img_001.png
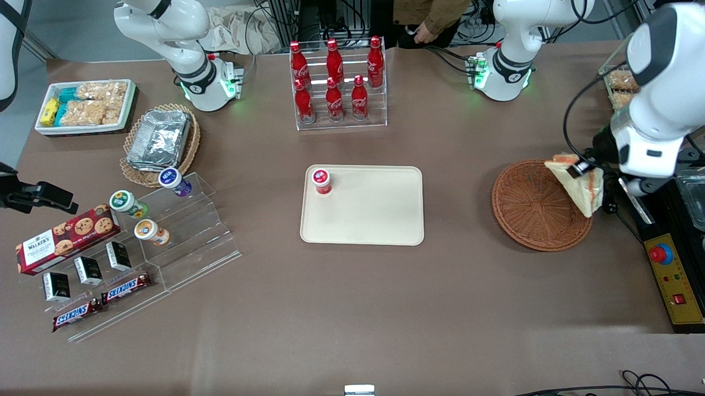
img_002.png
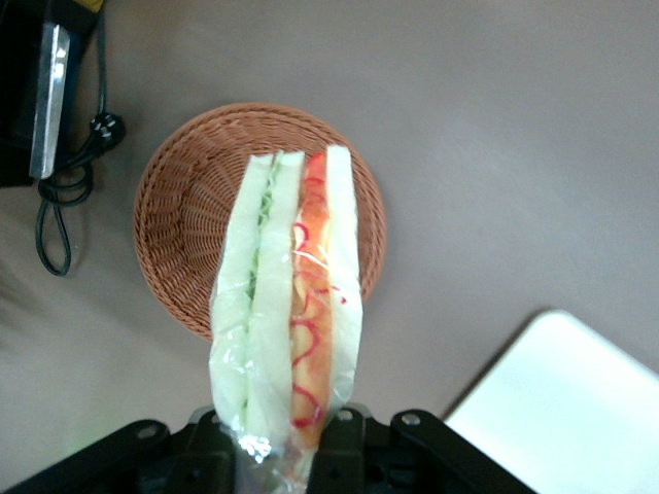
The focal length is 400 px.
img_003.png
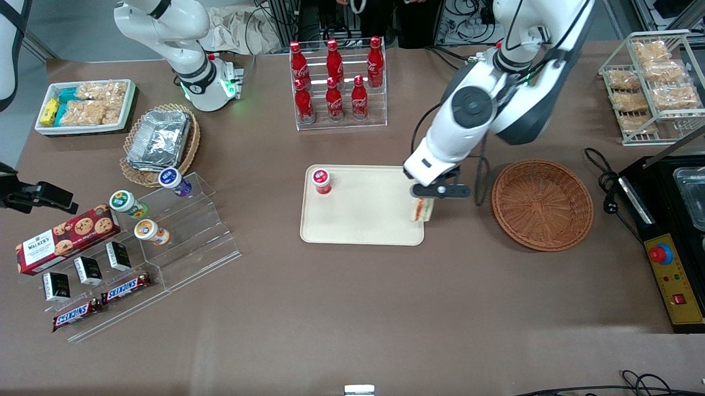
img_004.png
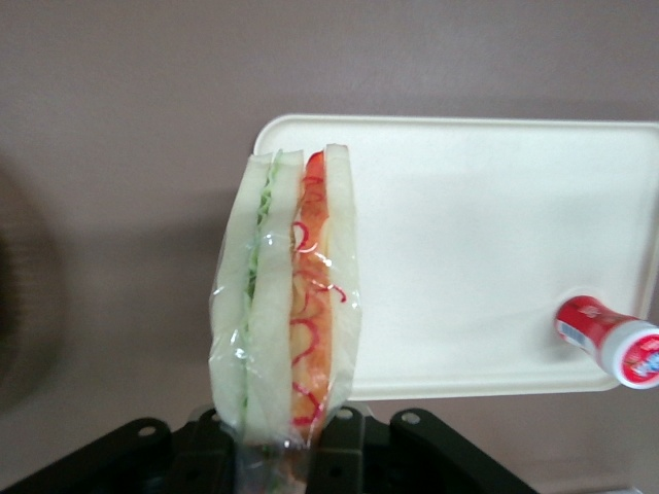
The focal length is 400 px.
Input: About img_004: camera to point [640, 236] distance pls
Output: Point [640, 236] sits about 38.7 centimeters away.
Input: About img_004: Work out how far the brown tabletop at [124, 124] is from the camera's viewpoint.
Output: Roughly 32.9 centimeters from the viewpoint.
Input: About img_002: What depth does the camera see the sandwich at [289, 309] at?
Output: It's about 12.4 centimeters away.
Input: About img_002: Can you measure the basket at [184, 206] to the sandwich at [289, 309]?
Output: Somewhere around 41.8 centimeters.
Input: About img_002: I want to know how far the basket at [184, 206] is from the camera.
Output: Looks like 49.8 centimeters.
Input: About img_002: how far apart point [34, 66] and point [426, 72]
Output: The distance is about 42.5 centimeters.
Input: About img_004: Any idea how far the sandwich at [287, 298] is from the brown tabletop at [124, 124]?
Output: ~29.1 centimeters
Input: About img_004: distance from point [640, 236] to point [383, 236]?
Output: It's about 25.5 centimeters.
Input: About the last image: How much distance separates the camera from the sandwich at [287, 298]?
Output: Approximately 11.7 centimeters.
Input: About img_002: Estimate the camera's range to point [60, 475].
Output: Its depth is about 9.1 centimeters.
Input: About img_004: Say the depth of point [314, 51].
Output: The depth is 32.7 centimeters.
